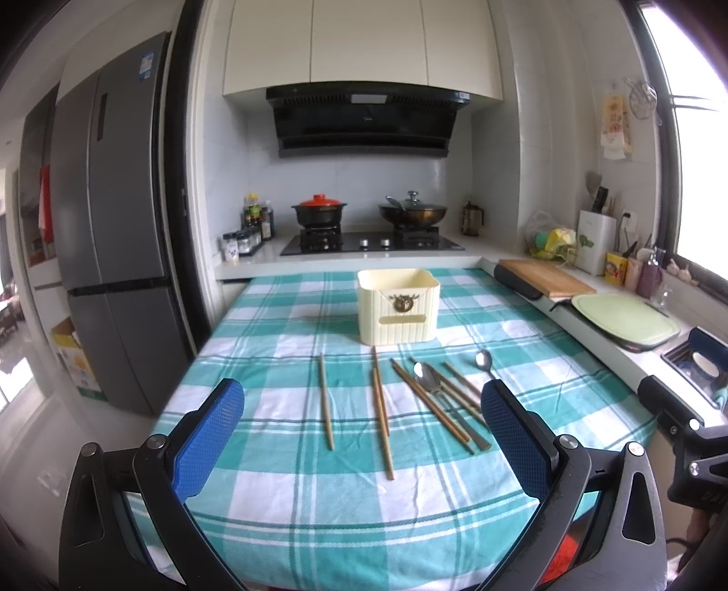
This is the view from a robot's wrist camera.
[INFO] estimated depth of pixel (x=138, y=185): 73.3 cm.
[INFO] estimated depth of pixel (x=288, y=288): 88.7 cm.
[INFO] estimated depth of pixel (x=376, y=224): 151.7 cm.
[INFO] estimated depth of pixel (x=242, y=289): 100.3 cm.
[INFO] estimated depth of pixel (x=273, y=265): 97.3 cm.
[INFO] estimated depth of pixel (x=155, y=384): 106.4 cm.
